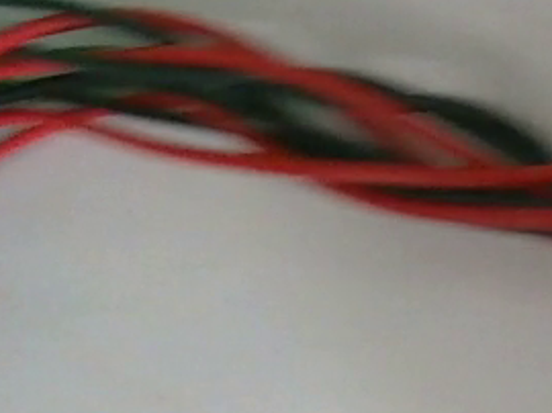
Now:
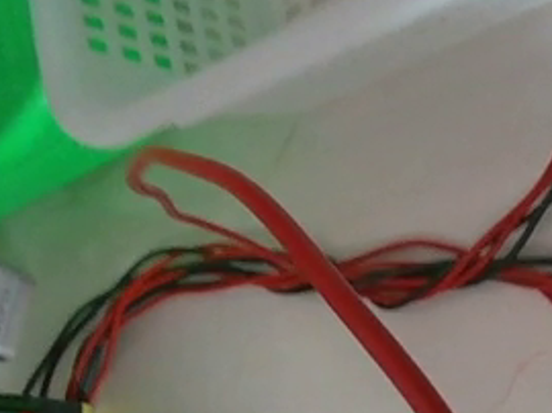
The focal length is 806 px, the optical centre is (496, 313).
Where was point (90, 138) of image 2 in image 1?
out of view
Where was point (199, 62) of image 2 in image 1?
out of view
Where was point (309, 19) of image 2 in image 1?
out of view
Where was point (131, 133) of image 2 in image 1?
out of view
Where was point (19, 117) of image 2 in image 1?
out of view
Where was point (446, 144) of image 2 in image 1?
out of view
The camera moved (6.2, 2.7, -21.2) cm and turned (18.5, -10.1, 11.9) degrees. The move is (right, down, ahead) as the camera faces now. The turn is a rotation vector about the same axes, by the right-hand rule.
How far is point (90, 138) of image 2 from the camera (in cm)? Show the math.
Same point in image 1: out of view, so can't triangulate
Estimated depth: about 29.9 cm
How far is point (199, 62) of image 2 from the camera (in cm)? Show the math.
Same point in image 1: out of view, so can't triangulate
Estimated depth: about 35.5 cm
